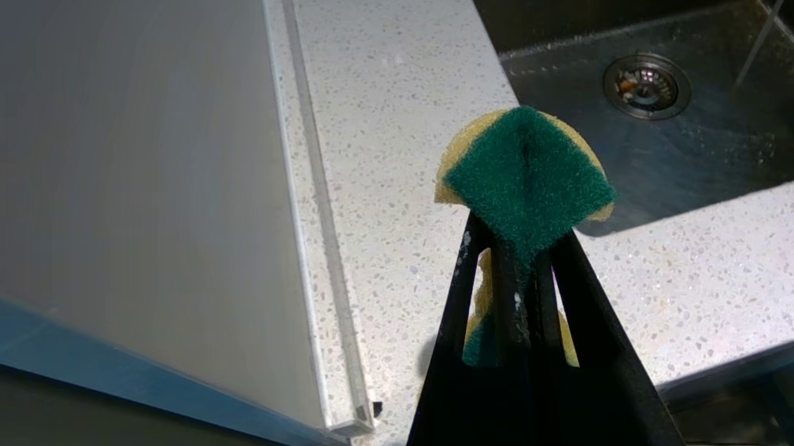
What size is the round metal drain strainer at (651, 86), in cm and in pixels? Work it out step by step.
Actual size ≈ 11.9 cm
Endpoints: (603, 86), (689, 86)
Size in the image = 689 - 603 = 86 px
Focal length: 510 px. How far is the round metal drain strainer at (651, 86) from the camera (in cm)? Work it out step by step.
Depth = focal length · actual size / size in the image = 510 · 11.9 / 86 = 70.6 cm
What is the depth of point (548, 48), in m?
0.72
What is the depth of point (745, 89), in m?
0.70
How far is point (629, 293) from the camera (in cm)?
32.2
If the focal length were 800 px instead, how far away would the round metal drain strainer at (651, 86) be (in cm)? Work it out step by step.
Depth = focal length · actual size / size in the image = 800 · 11.9 / 86 = 110.7 cm
